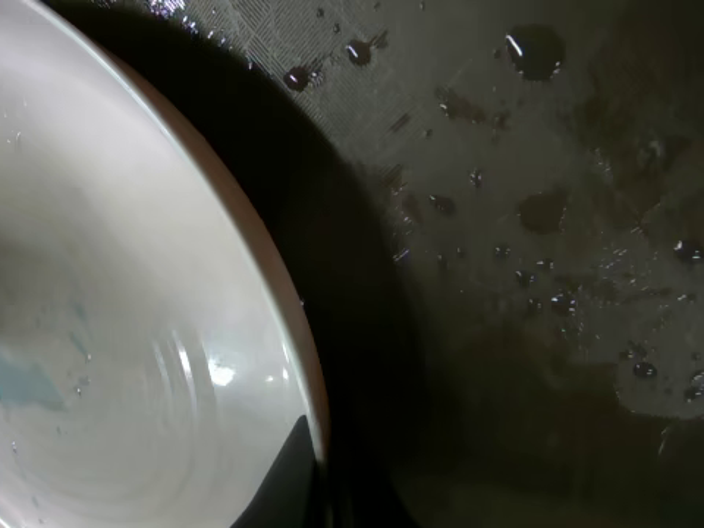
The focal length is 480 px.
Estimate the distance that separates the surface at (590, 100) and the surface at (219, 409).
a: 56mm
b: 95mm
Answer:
b
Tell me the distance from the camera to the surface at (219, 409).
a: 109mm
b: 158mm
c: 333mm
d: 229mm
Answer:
a
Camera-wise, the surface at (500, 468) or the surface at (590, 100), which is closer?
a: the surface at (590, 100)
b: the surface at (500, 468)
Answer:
a
